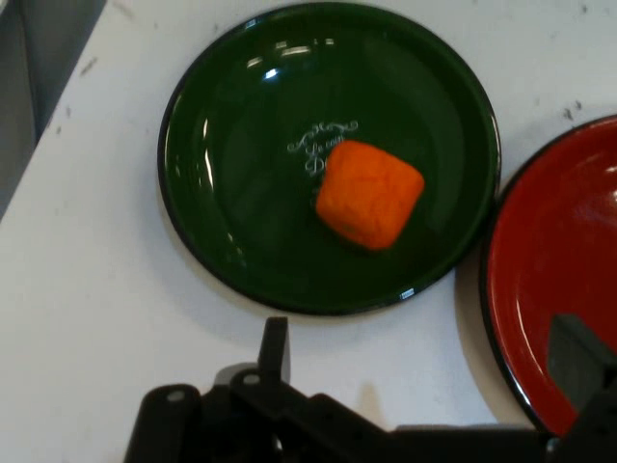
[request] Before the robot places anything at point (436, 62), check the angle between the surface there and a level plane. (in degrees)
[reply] 49
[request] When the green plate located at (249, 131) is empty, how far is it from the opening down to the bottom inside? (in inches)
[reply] 1.2
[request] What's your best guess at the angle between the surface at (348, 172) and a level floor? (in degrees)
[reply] 22
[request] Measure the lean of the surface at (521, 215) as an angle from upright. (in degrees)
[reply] 49
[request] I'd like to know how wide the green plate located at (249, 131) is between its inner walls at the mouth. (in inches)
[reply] 8.4
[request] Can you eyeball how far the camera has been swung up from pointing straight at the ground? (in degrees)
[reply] 20
